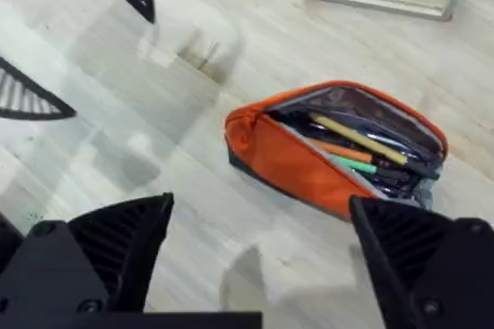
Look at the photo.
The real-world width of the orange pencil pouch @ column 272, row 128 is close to 126 millimetres.
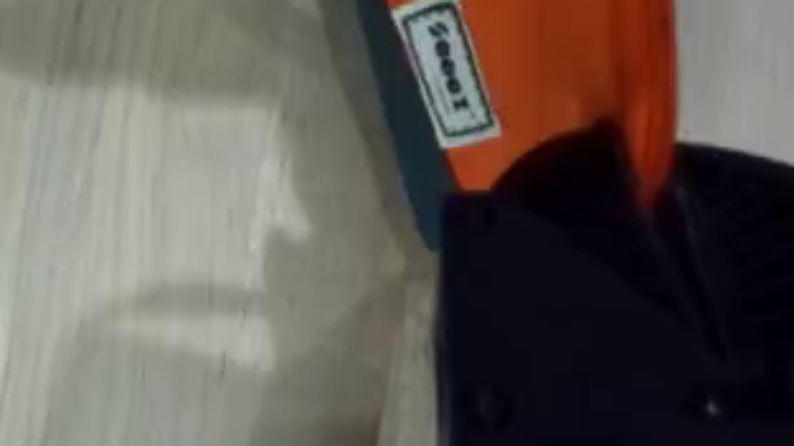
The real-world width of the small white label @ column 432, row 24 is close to 15 millimetres.
